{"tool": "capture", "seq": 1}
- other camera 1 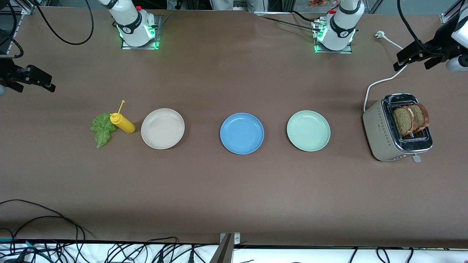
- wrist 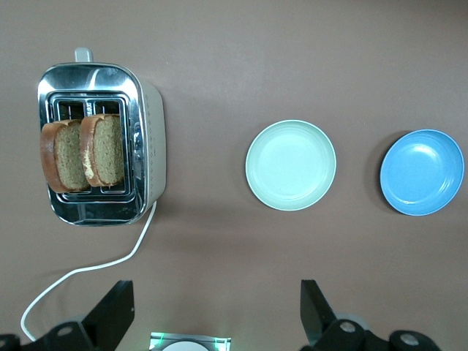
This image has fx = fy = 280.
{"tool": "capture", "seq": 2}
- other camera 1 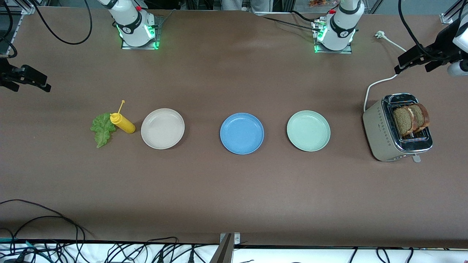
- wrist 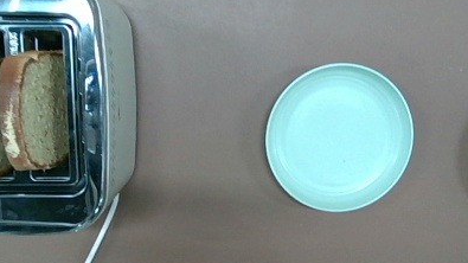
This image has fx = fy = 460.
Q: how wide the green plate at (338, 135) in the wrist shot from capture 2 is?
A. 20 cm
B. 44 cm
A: A. 20 cm
